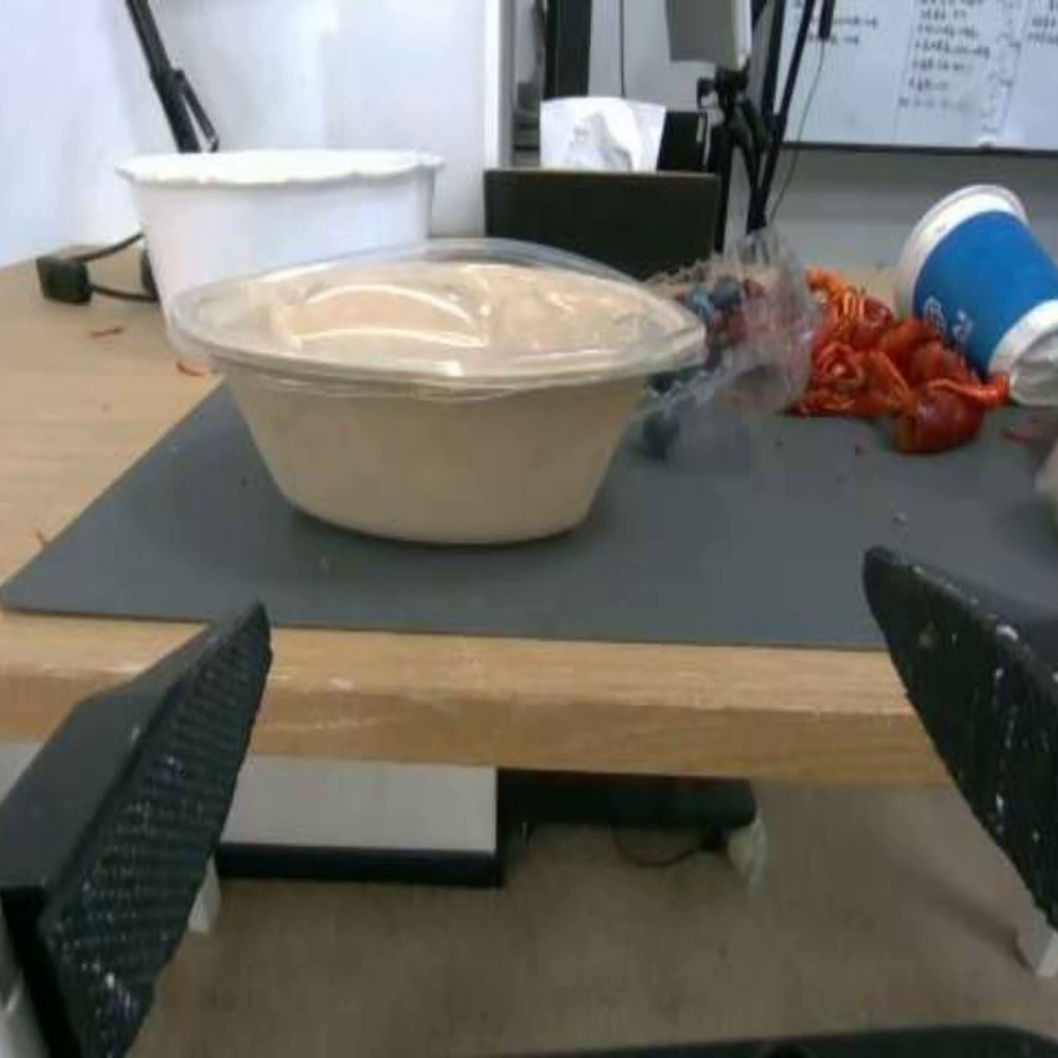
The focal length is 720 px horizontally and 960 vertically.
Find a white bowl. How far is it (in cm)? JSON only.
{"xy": [437, 394], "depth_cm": 22.5}
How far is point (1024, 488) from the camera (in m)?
0.343
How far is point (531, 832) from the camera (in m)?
1.228
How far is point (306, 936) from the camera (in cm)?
107.2
